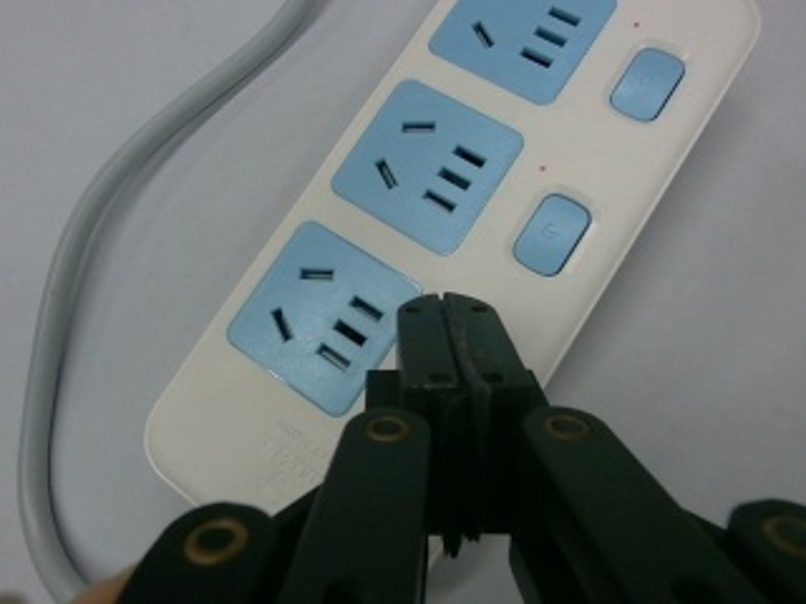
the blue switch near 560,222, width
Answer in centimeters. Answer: 1.1
